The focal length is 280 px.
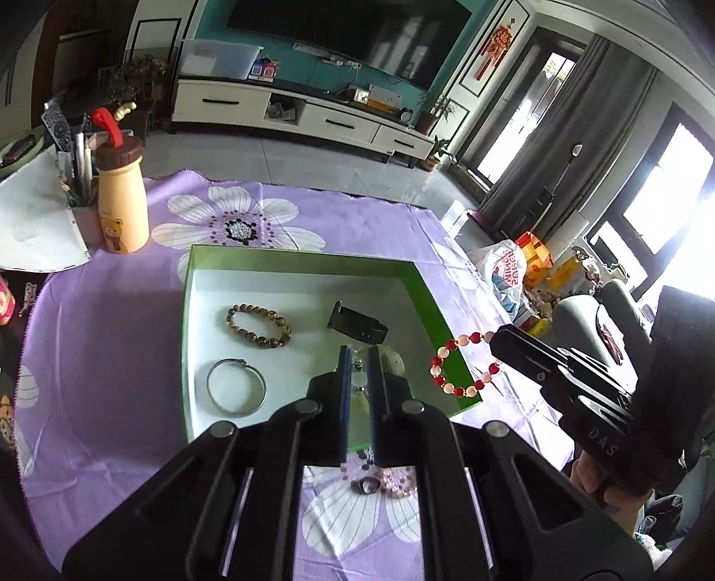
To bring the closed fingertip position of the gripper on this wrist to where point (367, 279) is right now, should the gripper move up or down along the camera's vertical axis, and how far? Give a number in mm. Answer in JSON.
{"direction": "up", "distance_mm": 39}

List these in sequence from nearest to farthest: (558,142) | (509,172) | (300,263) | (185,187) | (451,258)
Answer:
(300,263) → (185,187) → (451,258) → (558,142) → (509,172)

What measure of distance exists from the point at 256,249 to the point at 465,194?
2781 mm

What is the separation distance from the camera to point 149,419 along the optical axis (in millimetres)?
171

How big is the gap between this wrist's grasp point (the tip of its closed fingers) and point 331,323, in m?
0.17

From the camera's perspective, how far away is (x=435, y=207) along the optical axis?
1979 mm

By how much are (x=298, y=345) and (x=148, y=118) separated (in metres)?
1.59

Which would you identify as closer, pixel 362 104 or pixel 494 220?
pixel 362 104

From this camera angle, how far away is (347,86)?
1.72 meters

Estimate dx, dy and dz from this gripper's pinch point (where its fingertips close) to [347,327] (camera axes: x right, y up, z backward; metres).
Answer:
(-0.010, -0.013, -0.168)

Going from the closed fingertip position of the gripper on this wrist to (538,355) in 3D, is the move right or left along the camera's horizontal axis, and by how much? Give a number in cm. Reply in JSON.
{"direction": "right", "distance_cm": 10.6}

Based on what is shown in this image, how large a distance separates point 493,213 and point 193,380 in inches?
98.44

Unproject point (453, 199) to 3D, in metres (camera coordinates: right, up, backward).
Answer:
(0.863, 0.747, -2.286)

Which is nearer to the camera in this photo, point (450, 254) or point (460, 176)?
point (450, 254)

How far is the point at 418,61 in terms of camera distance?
163.5 cm

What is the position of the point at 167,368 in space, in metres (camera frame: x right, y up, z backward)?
(-0.185, -0.083, -0.211)

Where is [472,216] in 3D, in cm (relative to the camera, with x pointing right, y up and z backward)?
(99.2, 57.2, -218.2)

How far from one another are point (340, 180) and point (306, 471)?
160.2 cm

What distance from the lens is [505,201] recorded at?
2.07 metres

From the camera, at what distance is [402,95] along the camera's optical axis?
1899 mm

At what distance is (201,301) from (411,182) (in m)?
2.11

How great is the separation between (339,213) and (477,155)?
290.3 centimetres

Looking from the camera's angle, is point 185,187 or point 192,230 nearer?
point 192,230

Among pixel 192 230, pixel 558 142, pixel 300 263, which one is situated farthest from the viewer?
pixel 558 142

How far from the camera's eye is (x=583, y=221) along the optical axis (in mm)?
1454

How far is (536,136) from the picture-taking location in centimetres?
170.4

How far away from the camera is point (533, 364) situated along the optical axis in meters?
0.13
